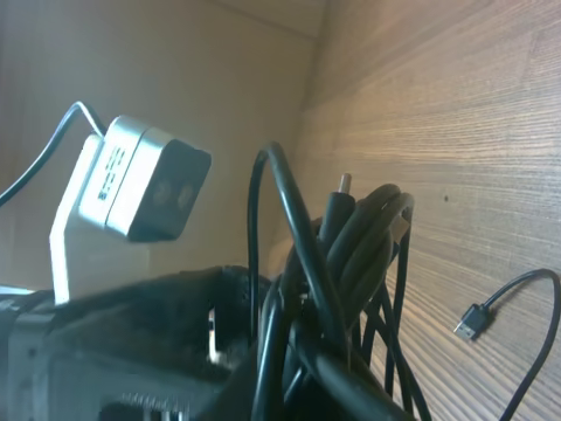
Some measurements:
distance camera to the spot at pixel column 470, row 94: 12.7 inches
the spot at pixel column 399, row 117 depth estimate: 17.1 inches
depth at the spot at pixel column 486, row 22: 12.5 inches
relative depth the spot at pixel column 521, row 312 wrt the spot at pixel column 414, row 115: -6.6 inches
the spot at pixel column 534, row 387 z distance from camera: 8.6 inches
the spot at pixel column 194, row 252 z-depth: 33.7 inches
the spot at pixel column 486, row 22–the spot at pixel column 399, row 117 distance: 5.3 inches
